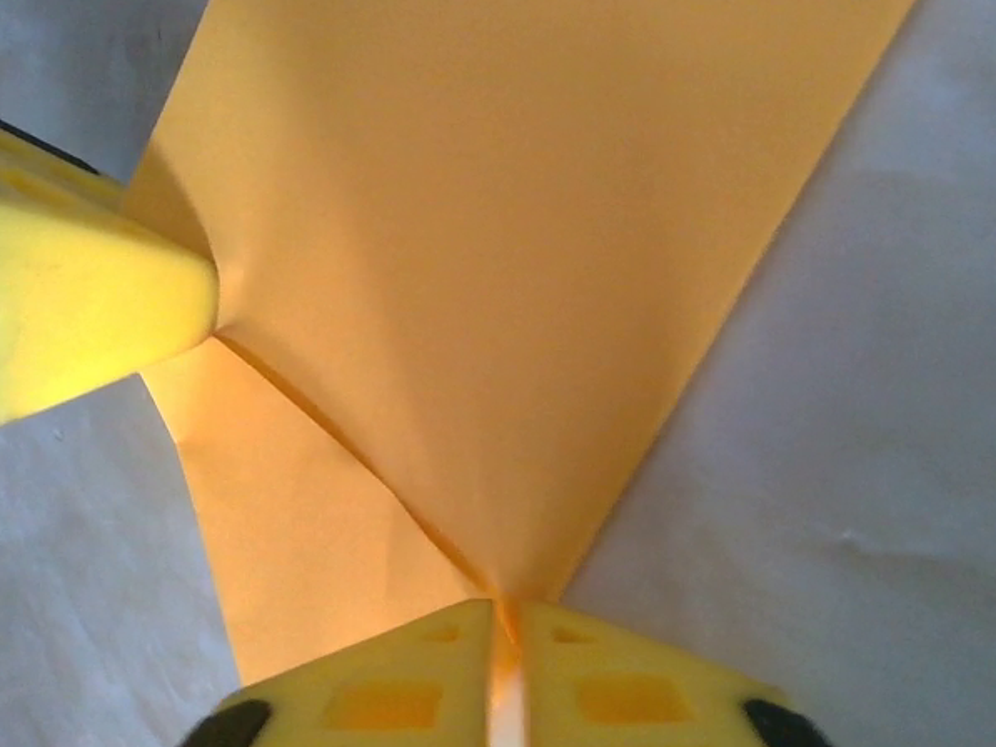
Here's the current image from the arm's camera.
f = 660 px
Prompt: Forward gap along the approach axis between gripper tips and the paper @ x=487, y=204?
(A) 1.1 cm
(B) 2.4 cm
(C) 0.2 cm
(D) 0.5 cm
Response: (B)

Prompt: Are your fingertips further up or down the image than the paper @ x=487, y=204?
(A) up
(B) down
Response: (B)

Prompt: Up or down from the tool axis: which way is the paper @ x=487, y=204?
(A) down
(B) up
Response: (B)

